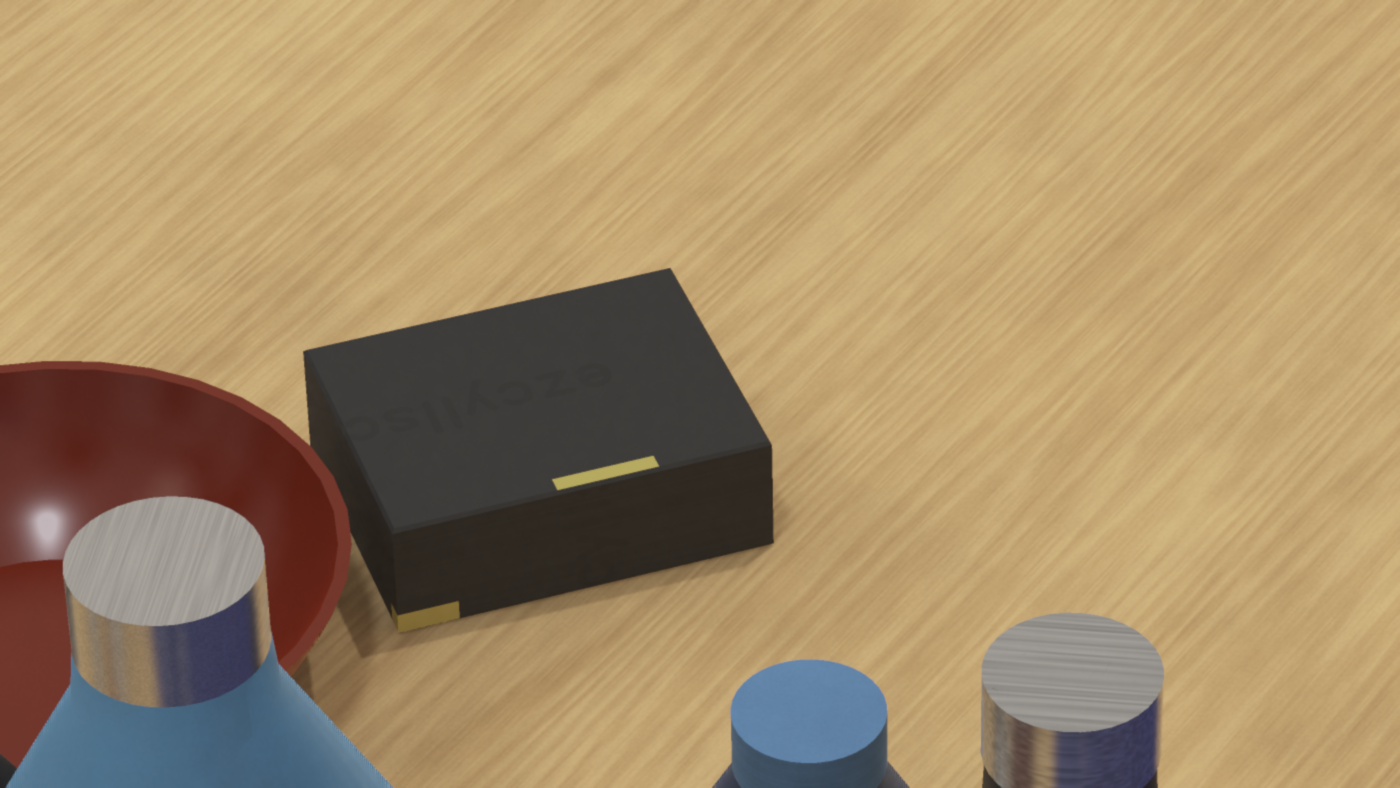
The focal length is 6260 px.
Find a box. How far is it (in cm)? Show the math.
Location: (539, 448)
Edges: (341, 494), (744, 398)
Apparent size = sqrt((744 - 341)**2 + (494 - 398)**2) = 414 px
Physical size ~ 9.3 cm
Distance = focal length * physical size / apparent size = 6260 * 9.3 / 414 = 140.6 cm
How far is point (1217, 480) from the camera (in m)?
1.431
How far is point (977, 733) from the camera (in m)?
1.364
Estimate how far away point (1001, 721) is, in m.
1.023
